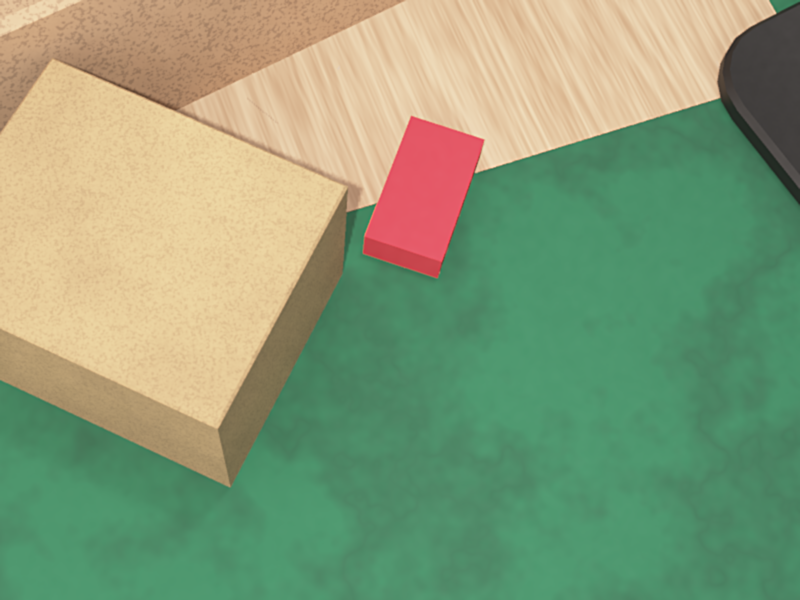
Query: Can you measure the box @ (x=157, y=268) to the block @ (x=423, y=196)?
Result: Approx. 10.2 centimetres
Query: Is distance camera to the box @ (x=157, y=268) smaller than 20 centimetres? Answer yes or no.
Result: No
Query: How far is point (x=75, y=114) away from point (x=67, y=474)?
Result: Approx. 10.7 centimetres
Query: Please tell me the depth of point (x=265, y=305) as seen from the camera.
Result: Approx. 32.9 centimetres
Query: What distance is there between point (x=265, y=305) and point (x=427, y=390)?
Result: Approx. 7.8 centimetres
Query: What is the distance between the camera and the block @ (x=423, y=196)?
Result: Approx. 39.9 centimetres
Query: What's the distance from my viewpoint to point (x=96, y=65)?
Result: Approx. 37.4 centimetres
